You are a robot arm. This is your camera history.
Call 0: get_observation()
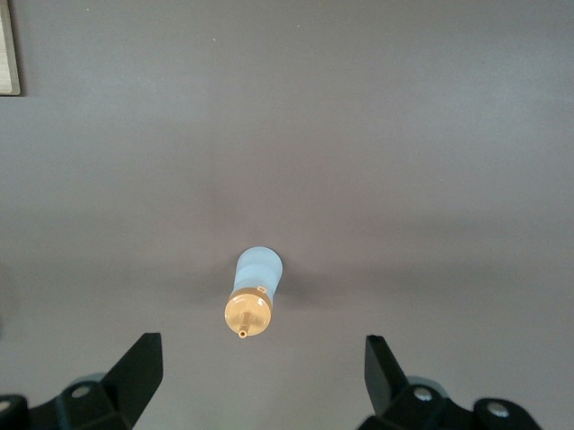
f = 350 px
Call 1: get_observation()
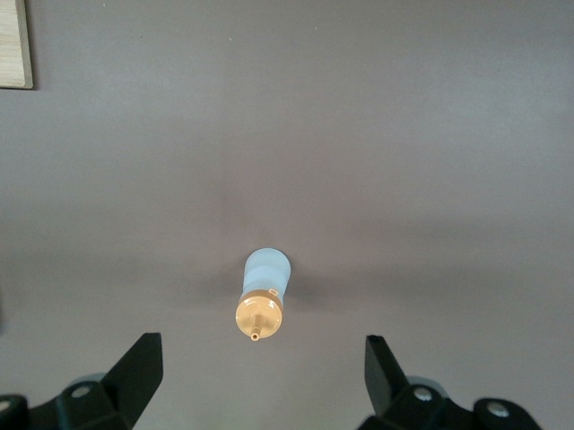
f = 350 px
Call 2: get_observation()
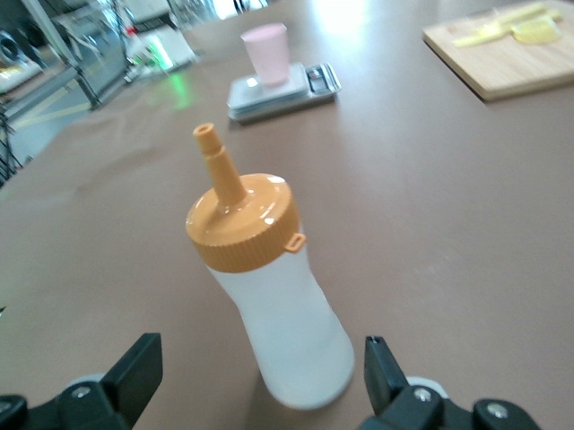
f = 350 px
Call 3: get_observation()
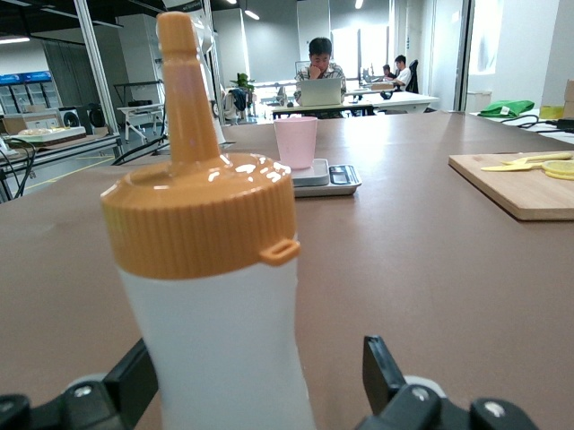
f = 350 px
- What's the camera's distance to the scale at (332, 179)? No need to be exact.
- 602 mm
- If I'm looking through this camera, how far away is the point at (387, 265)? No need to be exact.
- 354 mm
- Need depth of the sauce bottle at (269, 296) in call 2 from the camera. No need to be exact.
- 169 mm
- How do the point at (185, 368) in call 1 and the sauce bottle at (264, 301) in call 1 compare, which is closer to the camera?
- the sauce bottle at (264, 301) in call 1
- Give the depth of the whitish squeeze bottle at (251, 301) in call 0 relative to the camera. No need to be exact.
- 392 mm
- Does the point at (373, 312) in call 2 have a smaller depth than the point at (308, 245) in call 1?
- yes
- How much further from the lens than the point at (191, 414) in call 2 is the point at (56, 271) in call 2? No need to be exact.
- 177 mm
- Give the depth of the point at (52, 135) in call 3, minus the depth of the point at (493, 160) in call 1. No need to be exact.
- 1159 mm
